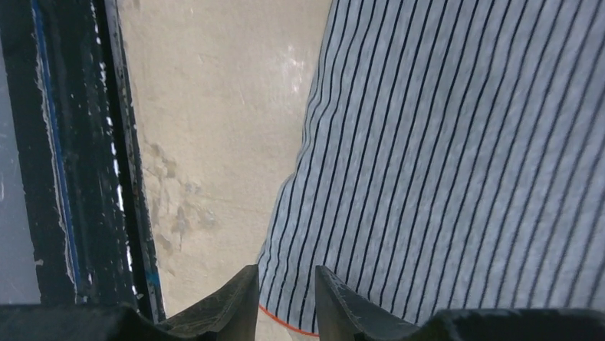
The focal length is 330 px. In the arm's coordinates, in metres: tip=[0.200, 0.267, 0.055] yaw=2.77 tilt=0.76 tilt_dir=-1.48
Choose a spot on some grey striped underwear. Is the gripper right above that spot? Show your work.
Grey striped underwear: at (442, 196)
Where the gripper would land: (309, 251)
Offset right in the image ≈ 0.064 m
Offset up in the image ≈ 0.032 m
Image right, in the arm's axes = (cos(yaw), sin(yaw)) = (cos(2.77), sin(2.77)) = (-0.932, 0.363)
Image up, in the arm's axes = (-sin(yaw), cos(yaw)) = (-0.363, -0.932)
Move = offset right × image right + offset up × image up = 0.064 × (-0.932, 0.363) + 0.032 × (-0.363, -0.932) = (-0.071, -0.007) m
Goal = tip + move = (0.200, 0.267) + (-0.071, -0.007) = (0.129, 0.260) m
Length of the move = √((-0.071)² + (-0.007)²) = 0.071 m
Lined up (within 0.02 m)? 0.071 ≥ 0.02, so no
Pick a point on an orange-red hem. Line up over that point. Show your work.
Orange-red hem: at (298, 330)
Where the gripper would land: (309, 251)
Offset right in the image ≈ -0.009 m
Offset up in the image ≈ -0.051 m
Image right, in the arm's axes = (cos(yaw), sin(yaw)) = (cos(2.77), sin(2.77)) = (-0.932, 0.363)
Image up, in the arm's axes = (-sin(yaw), cos(yaw)) = (-0.363, -0.932)
Move = offset right × image right + offset up × image up = -0.009 × (-0.932, 0.363) + (-0.051) × (-0.363, -0.932) = (0.027, 0.044) m
Goal = tip + move = (0.200, 0.267) + (0.027, 0.044) = (0.227, 0.311) m
Length of the move = √(0.027² + 0.044²) = 0.052 m
Lined up already (within 0.02 m)? 0.052 ≥ 0.02, so no
